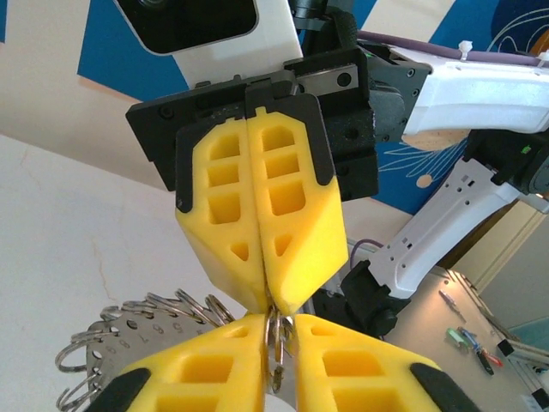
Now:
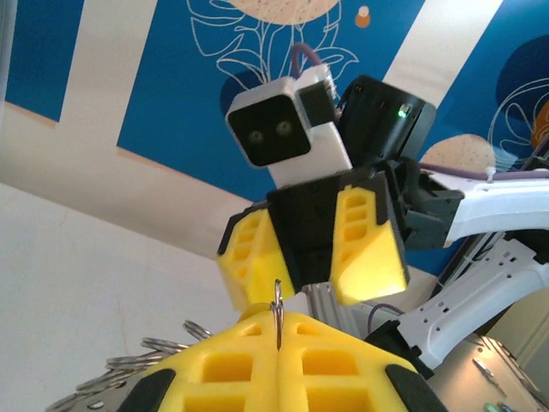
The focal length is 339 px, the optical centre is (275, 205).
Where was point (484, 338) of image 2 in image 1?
[450, 271]
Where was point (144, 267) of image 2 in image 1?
[119, 207]
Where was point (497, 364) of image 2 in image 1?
[460, 294]
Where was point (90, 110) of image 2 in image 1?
[41, 28]
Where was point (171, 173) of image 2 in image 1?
hidden
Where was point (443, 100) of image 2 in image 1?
[437, 31]
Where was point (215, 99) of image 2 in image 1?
hidden
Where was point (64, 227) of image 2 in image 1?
[26, 164]
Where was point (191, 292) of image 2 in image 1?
[170, 232]
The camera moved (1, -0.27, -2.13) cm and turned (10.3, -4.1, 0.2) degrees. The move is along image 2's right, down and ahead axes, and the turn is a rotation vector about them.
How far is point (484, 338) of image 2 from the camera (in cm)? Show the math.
In image 1: (450, 271)
Lens distortion: small
Without the rotation = (450, 271) rotated by (-10.3, 4.1, -0.2) degrees = (493, 341)
Parallax in x = 493 - 484 = 9 px, too small to triangulate
Depth by eye ≈ 90.2 cm
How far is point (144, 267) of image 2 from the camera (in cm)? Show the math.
In image 1: (119, 207)
Lens distortion: small
Without the rotation = (119, 207) rotated by (-10.3, 4.1, -0.2) degrees = (145, 268)
Parallax in x = 145 - 144 = 1 px, too small to triangulate
Depth by eye ≈ 58.4 cm
